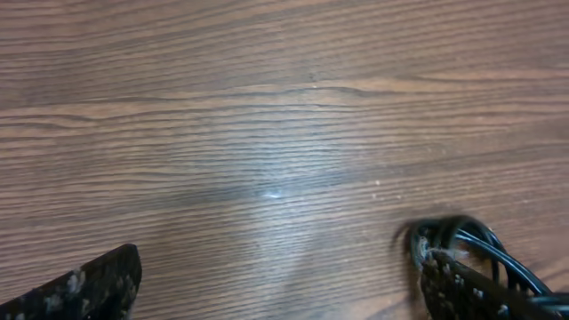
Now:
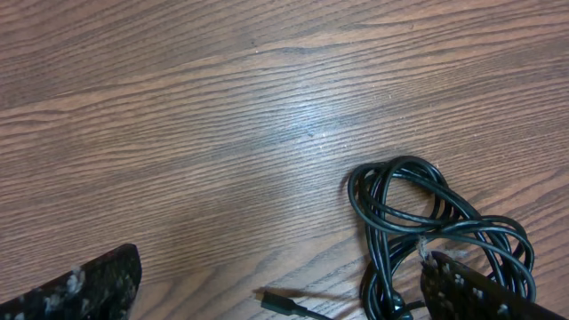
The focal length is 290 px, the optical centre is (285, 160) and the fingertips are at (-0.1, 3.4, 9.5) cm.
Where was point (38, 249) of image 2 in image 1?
[21, 285]
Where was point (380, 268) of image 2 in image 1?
out of view
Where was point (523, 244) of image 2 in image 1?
out of view
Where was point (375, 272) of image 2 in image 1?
out of view
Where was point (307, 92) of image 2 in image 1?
[362, 135]
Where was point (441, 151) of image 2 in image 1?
[493, 214]
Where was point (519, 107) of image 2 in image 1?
[565, 178]
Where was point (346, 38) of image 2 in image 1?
[402, 88]
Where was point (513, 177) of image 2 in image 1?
[563, 250]
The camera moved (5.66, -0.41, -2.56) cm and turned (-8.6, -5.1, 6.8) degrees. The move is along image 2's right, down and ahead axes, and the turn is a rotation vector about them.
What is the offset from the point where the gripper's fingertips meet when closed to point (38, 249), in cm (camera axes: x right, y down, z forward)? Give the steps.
Match in image 1: (21, 285)
Lens distortion: small
Corrected for the turn = (21, 285) rotated by (8.6, 5.1, -6.8) degrees = (89, 255)
Shift in x = 89 - 38 = 51 px
Pixels from centre = 89 - 285 = -196 px
Depth = (focal length * move right - pixels from centre * move ahead) / shift = (290 * 5.66 - (-196) * (-2.56)) / 51 = (1641.4 - 501.76) / 51 = 1139.64 / 51 = 22.3 cm
Right of the camera ~ -19.2 cm
Down from the camera ~ 7.0 cm
From the fingertips = (right, down, depth) - fingertips = (-19.2, 7.0, 22.3) - (-0.1, 3.4, 9.5) = (-19.1, 3.6, 12.8) cm
If I closed now, would that point be between the fingertips? no
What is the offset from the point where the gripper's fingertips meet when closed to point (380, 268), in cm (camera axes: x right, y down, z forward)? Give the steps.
Match in image 1: out of view, so can't triangulate
Estimated depth ~ 21.0 cm
Right of the camera = (x - centre x) * depth / focal length = (380 - 285) * 21.0 / 290 = 6.9 cm
Down from the camera = (y - centre y) * depth / focal length = (268 - 160) * 21.0 / 290 = 7.8 cm
From the fingertips = (right, down, depth) - fingertips = (6.9, 7.8, 21.0) - (-0.1, 3.4, 9.5) = (7.0, 4.4, 11.5) cm
If I closed now, would that point be between the fingertips? no
